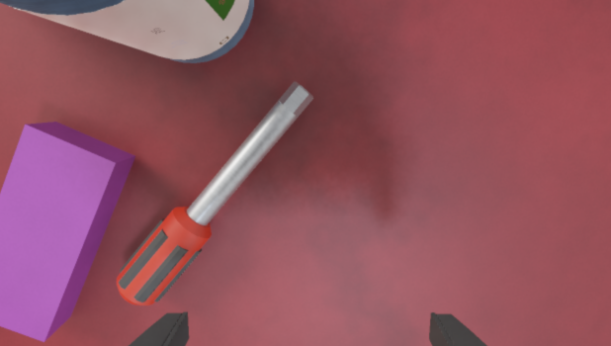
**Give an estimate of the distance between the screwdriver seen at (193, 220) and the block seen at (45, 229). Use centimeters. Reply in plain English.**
The real-world distance between the screwdriver seen at (193, 220) and the block seen at (45, 229) is approximately 5.4 centimeters.

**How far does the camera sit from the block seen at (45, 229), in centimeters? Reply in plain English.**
From the lens, the block seen at (45, 229) is about 15.3 centimeters away.

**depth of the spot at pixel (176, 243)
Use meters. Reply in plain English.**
Relative to the camera, the spot at pixel (176, 243) sits at a depth of 0.154 meters.

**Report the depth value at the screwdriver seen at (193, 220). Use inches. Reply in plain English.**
The screwdriver seen at (193, 220) has a depth from the camera of 6.2 inches.

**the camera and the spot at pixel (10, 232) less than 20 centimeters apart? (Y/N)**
Y

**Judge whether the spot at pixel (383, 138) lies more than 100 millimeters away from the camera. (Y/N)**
Y

